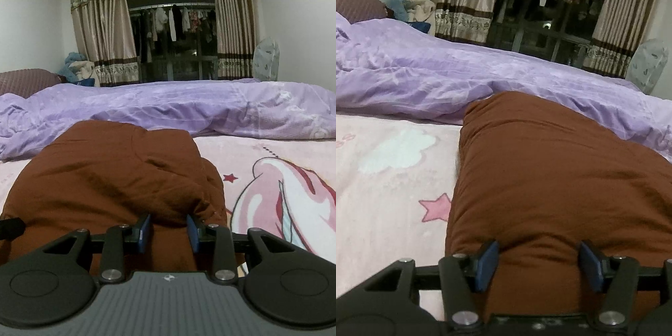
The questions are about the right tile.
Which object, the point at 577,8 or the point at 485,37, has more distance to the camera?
The point at 577,8.
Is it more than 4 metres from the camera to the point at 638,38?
No.
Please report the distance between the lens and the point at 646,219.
0.15 metres.
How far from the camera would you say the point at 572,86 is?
0.59 metres.
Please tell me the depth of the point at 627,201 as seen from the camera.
0.16 metres.
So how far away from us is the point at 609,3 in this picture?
1.83 metres.
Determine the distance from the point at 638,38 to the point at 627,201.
2.54 metres.
